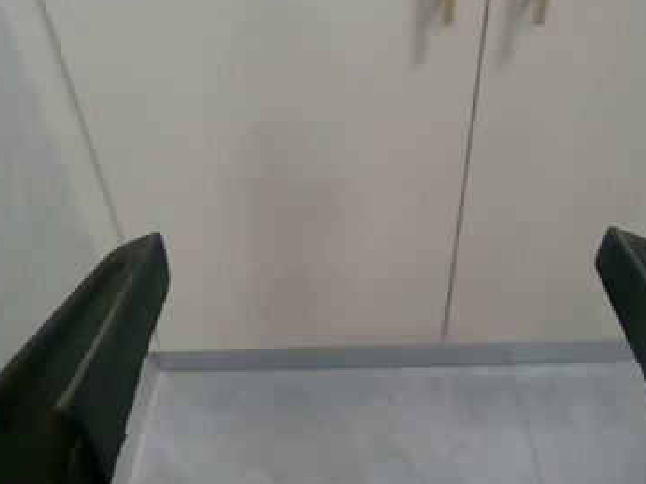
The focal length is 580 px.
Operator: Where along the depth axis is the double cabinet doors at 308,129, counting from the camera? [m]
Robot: ~0.610 metres.
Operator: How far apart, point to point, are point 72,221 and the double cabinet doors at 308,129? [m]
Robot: ~0.283 metres.
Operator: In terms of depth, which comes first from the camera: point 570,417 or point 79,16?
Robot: Point 79,16.
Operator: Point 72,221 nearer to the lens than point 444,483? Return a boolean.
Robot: True
